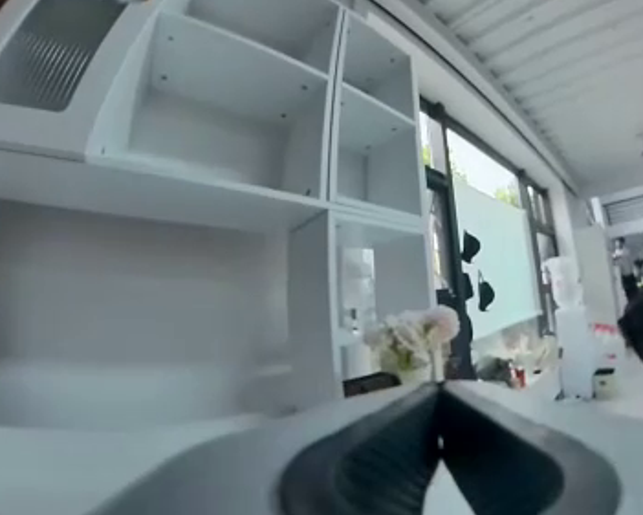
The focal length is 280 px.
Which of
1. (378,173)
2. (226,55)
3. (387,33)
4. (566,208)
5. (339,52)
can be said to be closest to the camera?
(226,55)

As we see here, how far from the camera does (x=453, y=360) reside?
131.9 centimetres

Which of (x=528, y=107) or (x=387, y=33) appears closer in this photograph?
(x=387, y=33)

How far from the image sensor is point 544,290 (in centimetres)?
222.4

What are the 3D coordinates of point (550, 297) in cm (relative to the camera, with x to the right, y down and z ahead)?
(238.4, 47.3, 224.9)

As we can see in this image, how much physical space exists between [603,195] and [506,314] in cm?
290.3

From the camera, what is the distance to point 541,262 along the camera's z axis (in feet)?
7.483

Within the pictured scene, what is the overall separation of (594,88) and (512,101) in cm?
79.9

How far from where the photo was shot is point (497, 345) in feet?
5.798

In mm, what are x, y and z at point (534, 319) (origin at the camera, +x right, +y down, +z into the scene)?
(2007, 653, 2115)

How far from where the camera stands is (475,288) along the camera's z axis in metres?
1.692

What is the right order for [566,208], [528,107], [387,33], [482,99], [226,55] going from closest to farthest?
[226,55], [387,33], [482,99], [528,107], [566,208]

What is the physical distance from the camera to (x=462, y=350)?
4.598 ft

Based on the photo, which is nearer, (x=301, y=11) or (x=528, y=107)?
(x=301, y=11)

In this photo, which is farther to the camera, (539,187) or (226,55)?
(539,187)

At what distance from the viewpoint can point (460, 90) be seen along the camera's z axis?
1563mm

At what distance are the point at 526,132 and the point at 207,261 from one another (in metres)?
2.688

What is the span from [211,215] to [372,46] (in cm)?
68.5

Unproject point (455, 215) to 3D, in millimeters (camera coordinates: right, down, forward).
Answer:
(821, -270, 1578)

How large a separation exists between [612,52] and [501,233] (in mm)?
1779

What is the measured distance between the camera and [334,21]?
0.641 m

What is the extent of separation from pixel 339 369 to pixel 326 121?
0.495m

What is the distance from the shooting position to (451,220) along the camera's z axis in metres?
1.569
